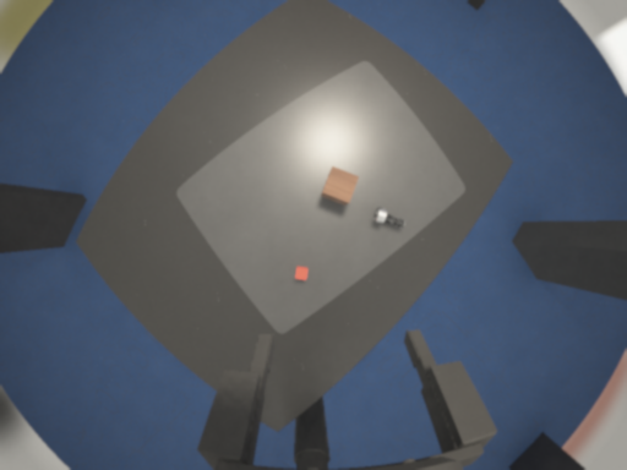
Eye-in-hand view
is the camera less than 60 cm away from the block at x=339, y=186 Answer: Yes
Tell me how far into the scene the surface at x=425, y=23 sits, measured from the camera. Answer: 130 cm
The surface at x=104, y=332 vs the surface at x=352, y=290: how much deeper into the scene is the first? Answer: 81 cm
